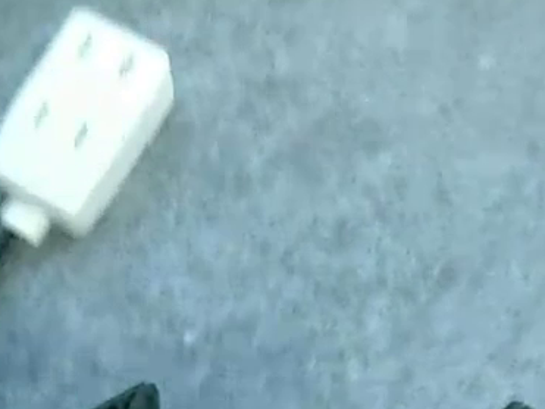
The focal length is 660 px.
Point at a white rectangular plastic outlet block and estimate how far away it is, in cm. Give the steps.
Location: (80, 122)
Endpoints: (8, 230), (138, 34)
Size in the image = sqrt((138 - 8)^2 + (230 - 34)^2) = 235 px
Physical size ≈ 5.8 cm
Distance from the camera = focal length * physical size / size in the image = 660 * 5.8 / 235 = 16.3 cm
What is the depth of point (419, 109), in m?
0.18
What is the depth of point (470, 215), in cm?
17.5
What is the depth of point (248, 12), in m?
0.19
